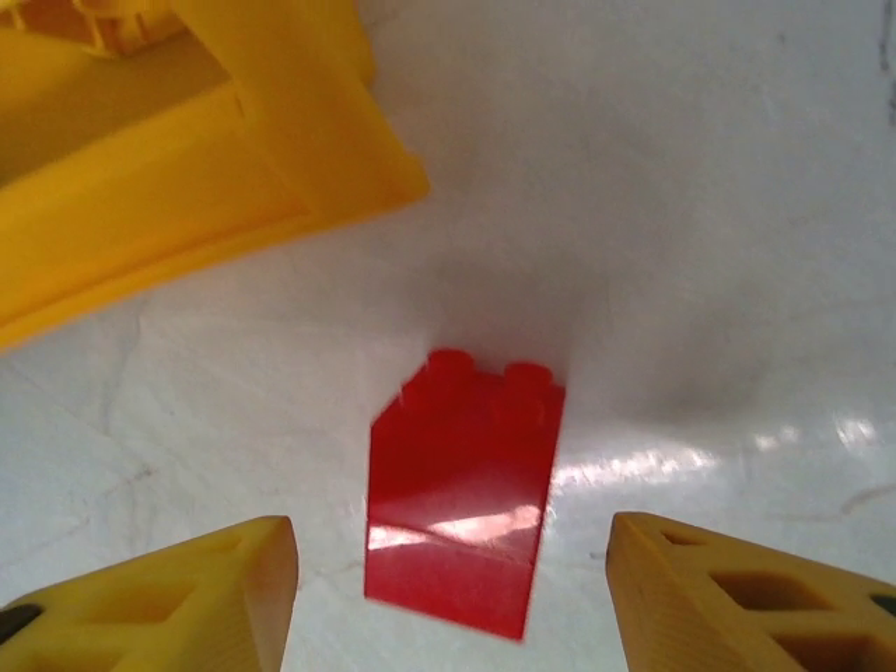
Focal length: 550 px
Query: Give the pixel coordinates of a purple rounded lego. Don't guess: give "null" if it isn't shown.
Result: null
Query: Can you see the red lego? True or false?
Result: true
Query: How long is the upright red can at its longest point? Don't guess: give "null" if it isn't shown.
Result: null
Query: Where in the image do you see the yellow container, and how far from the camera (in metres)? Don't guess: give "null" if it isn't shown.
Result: (280,168), 0.071 meters
